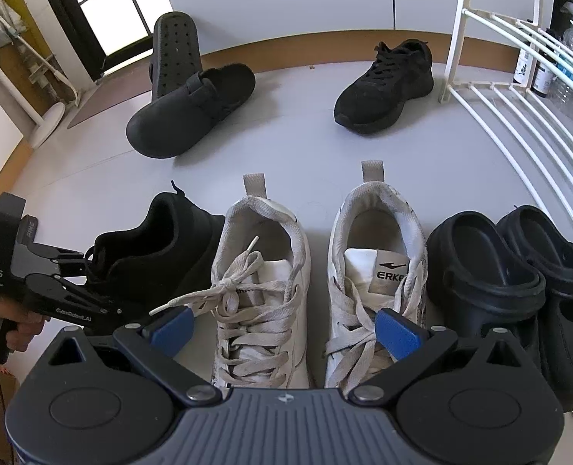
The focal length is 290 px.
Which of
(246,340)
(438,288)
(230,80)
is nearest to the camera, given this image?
(246,340)

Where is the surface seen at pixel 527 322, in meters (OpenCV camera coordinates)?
(0.220, 0.080, 0.179)

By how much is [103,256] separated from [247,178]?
0.182 meters

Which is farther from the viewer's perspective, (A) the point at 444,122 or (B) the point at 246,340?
(A) the point at 444,122

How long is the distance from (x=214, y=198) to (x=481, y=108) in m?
0.565

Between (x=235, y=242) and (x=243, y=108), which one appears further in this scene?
(x=243, y=108)

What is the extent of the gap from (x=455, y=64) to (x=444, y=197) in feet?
0.959

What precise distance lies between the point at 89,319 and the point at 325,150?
40.5cm

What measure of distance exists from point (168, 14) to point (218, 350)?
2.159 ft

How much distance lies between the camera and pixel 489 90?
1.537ft

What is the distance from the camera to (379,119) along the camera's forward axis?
16.88 inches

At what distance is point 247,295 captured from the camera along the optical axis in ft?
0.728

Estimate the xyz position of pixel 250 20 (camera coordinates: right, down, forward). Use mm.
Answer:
(-84, -487, 516)

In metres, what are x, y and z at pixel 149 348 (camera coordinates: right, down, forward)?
(-0.040, 0.034, 0.072)

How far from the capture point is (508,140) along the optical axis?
1.301 feet

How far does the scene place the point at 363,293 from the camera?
0.702ft

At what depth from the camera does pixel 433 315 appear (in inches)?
10.81

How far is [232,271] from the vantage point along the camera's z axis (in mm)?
227

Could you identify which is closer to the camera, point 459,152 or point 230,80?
point 459,152

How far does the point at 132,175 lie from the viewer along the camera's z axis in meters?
0.527

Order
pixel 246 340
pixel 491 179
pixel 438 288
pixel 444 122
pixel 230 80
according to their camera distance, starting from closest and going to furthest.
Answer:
pixel 246 340
pixel 438 288
pixel 491 179
pixel 444 122
pixel 230 80

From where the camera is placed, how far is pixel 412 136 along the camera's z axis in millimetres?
437

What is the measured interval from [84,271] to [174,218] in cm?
12.8
